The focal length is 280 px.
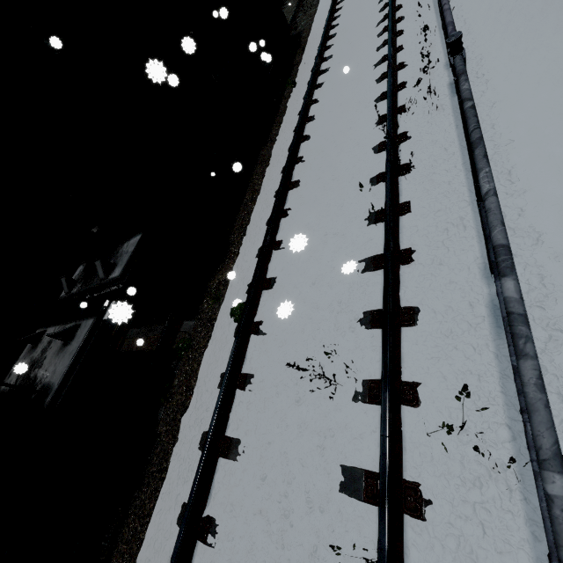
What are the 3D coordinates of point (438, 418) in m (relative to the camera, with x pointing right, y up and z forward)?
(1.28, -1.11, 2.29)

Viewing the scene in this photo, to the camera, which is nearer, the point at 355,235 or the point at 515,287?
the point at 515,287

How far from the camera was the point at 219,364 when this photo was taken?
14.0ft

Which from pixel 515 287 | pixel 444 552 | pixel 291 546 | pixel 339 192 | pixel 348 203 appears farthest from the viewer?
pixel 339 192

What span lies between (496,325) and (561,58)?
3841mm

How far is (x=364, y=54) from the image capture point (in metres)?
6.84

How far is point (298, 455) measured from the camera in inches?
112

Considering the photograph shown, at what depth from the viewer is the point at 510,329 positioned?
0.69 m

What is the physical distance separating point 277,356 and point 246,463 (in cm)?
121

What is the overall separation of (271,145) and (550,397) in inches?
295

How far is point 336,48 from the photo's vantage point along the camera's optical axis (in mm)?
8188

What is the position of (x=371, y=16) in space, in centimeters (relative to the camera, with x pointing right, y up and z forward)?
(253, 743, 789)

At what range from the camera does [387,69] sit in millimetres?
5422

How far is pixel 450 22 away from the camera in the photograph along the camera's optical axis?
1.53 metres

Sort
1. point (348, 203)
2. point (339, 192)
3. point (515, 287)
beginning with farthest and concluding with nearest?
point (339, 192) → point (348, 203) → point (515, 287)

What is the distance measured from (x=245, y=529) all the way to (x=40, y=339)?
486 centimetres

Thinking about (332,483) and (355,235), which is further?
(355,235)

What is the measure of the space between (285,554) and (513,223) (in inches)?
150

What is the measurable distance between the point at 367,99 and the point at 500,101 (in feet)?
8.42

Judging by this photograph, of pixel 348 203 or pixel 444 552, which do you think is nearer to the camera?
pixel 444 552

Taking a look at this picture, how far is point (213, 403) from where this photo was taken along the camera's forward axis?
12.7ft

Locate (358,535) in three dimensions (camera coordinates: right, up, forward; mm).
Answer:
(609, -2009, 2229)

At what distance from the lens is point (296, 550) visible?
8.04 feet
